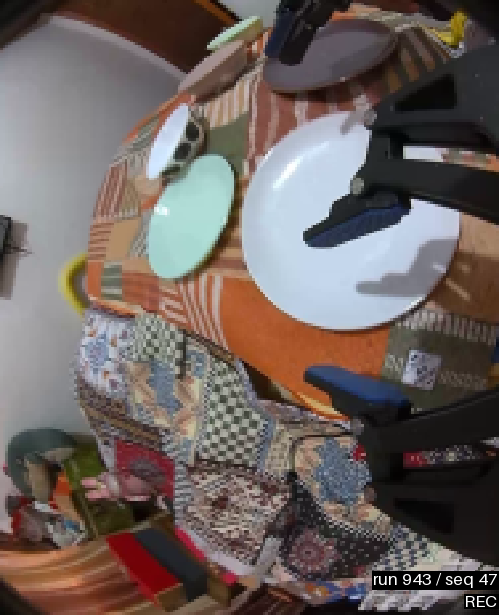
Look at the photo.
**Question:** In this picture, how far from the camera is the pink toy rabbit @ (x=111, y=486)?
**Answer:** ~485 millimetres

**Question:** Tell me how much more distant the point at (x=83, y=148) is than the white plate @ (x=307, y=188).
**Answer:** ~847 millimetres

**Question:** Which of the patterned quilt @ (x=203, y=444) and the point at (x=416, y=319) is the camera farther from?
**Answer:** The patterned quilt @ (x=203, y=444)

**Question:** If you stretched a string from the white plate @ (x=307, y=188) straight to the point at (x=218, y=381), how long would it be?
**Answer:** ~325 millimetres

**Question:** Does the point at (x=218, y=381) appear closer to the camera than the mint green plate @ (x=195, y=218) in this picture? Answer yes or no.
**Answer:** No

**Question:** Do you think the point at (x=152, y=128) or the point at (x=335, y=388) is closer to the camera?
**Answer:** The point at (x=335, y=388)

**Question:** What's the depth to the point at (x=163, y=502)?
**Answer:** ~517 millimetres

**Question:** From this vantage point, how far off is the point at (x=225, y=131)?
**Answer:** ~285 millimetres

